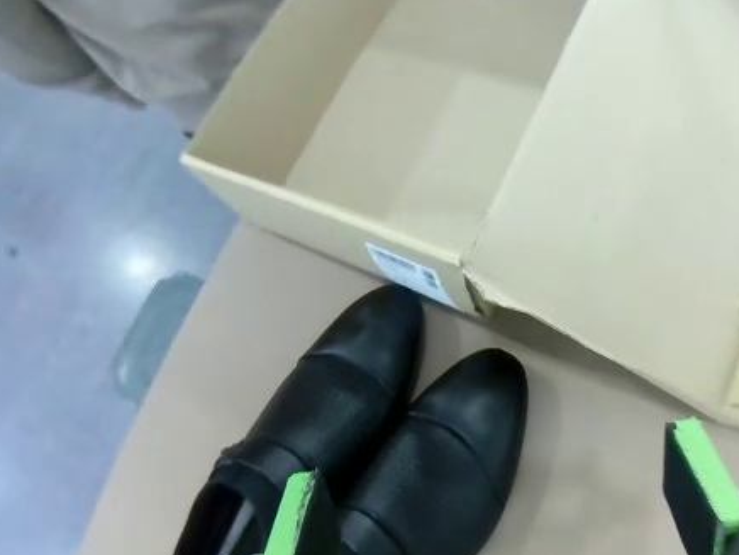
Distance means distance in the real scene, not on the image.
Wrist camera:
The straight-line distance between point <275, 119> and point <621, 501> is 0.382 m.
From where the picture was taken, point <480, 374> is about 0.392 m away.
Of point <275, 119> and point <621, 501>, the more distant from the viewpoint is point <275, 119>.
